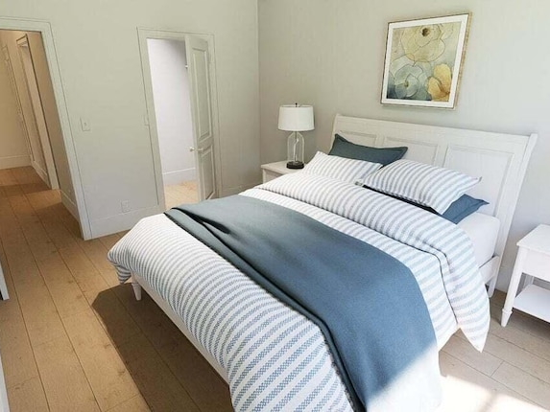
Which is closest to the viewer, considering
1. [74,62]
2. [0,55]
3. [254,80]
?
[74,62]

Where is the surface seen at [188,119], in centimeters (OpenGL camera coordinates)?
(-125, 126, -507)

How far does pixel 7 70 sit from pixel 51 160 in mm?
2176

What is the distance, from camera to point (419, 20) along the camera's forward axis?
2.56 m

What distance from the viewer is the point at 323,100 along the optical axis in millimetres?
3457

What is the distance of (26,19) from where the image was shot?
2693 mm

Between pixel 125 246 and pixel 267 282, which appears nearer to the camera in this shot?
pixel 267 282

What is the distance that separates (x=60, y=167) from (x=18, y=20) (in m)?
1.63

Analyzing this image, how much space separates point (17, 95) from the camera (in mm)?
5316

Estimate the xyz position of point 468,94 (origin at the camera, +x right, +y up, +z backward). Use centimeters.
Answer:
(137, 79, -246)

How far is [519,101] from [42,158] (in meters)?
5.60

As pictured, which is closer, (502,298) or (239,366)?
(239,366)

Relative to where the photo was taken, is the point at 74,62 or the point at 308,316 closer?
the point at 308,316

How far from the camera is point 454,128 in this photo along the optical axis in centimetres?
254

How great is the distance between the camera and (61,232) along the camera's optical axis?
11.6 feet

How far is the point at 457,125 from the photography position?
257 cm

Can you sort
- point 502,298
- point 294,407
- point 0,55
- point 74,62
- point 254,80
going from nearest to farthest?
point 294,407
point 502,298
point 74,62
point 254,80
point 0,55

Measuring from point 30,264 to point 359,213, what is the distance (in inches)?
108

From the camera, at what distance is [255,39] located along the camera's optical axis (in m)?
4.00

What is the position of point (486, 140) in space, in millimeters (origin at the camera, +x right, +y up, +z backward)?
(1432, 446, -2367)

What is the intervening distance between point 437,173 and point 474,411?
4.40 ft

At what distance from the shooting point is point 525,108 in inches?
87.6

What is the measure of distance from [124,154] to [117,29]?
1.12 meters
